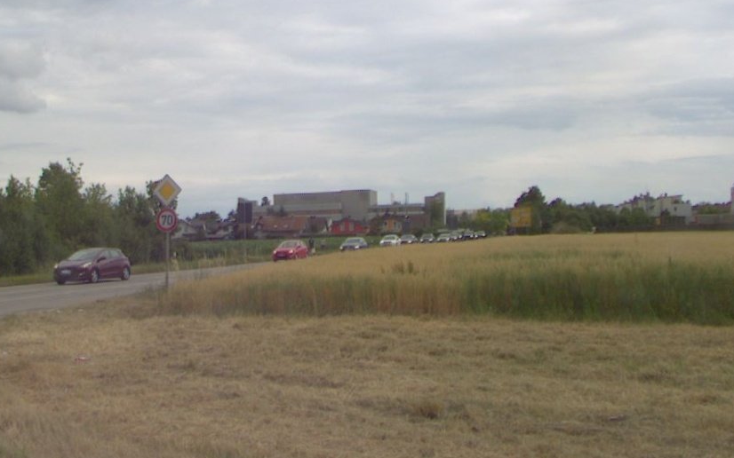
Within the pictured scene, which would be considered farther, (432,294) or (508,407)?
(432,294)

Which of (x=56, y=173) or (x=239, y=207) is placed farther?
(x=239, y=207)

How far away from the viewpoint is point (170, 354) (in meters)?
11.2

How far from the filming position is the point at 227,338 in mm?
13394

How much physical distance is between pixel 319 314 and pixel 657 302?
5.97m

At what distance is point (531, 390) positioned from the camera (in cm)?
962

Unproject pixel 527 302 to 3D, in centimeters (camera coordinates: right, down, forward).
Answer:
(286, 131, 1705)

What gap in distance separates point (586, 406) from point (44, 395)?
5.40 metres

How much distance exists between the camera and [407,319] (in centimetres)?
1617

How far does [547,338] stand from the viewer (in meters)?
13.7

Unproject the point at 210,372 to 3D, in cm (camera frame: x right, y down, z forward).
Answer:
(-184, 162, 1007)

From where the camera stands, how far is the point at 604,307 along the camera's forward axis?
17.1 metres

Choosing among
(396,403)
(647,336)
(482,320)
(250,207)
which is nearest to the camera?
(396,403)

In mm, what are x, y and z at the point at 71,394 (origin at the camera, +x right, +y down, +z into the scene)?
(-3016, 1637, 8551)

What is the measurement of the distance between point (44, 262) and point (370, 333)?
41.1m

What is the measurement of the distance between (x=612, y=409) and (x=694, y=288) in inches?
364

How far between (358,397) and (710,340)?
6.67 metres

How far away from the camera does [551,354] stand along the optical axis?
12259 mm

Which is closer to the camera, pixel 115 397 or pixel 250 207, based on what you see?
pixel 115 397

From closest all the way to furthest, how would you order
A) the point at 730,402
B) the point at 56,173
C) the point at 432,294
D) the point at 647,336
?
the point at 730,402 < the point at 647,336 < the point at 432,294 < the point at 56,173

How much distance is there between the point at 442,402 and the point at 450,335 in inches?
224

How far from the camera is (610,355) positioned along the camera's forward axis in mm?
12446

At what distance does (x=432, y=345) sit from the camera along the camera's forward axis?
43.0 feet
